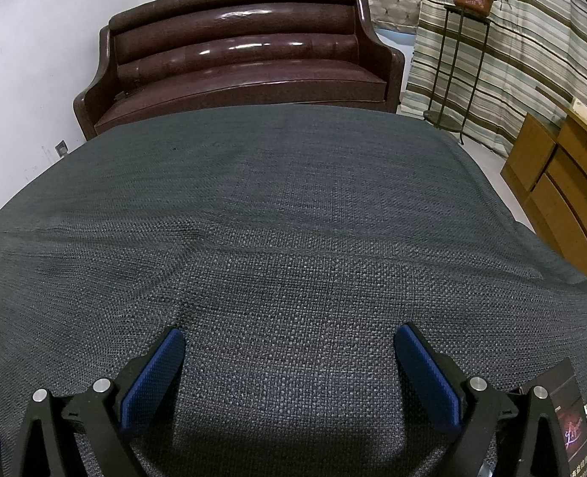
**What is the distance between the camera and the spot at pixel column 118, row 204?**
It's roughly 7in from the lens.

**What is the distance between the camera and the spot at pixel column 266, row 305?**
It's roughly 5in from the lens.

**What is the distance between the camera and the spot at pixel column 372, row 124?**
It's roughly 11in from the lens.

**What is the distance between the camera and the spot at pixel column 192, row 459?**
It's roughly 3in from the lens.

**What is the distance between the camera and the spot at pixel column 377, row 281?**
It's roughly 5in from the lens.

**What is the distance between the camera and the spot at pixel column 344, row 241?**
It's roughly 6in from the lens.

